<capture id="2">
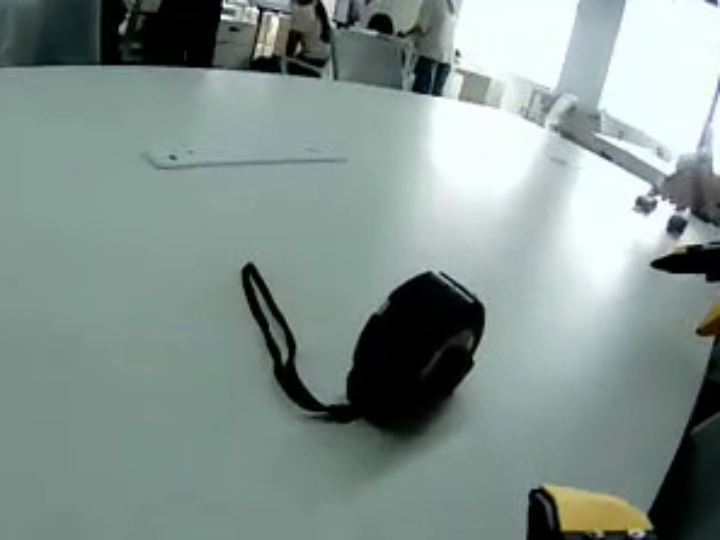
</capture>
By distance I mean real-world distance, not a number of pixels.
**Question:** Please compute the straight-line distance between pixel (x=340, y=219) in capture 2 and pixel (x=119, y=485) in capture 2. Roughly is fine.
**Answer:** Straight line: 15in.

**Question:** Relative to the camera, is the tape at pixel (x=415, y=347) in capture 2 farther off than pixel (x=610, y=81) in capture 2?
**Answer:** No.

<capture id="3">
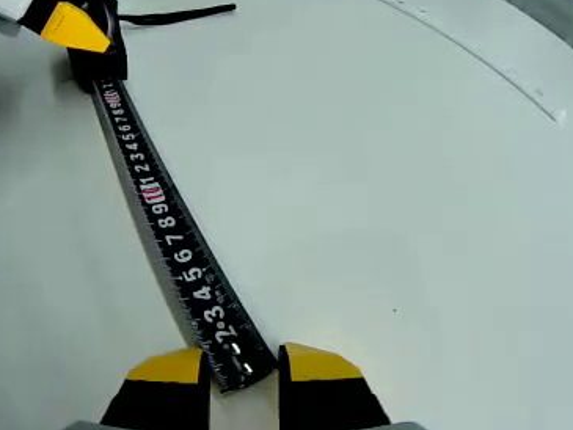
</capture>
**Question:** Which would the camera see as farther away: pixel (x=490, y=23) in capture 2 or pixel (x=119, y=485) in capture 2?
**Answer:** It's pixel (x=490, y=23) in capture 2.

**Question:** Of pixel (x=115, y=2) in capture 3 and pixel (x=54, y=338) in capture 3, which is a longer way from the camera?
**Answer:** Pixel (x=115, y=2) in capture 3 is further away.

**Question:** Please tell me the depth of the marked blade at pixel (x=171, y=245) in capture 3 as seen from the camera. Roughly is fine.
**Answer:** Maybe 5in.

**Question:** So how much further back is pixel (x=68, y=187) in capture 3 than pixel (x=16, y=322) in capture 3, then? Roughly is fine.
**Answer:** 2in farther.

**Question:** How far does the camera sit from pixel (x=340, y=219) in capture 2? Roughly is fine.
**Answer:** The depth is 22in.

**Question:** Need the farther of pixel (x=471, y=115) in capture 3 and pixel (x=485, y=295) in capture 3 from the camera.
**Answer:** pixel (x=471, y=115) in capture 3

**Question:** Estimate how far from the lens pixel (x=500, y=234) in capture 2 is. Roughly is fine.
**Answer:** Roughly 27in.

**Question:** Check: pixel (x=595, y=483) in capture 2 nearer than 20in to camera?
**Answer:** Yes.

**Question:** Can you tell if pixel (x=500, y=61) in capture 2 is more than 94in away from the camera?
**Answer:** Yes.

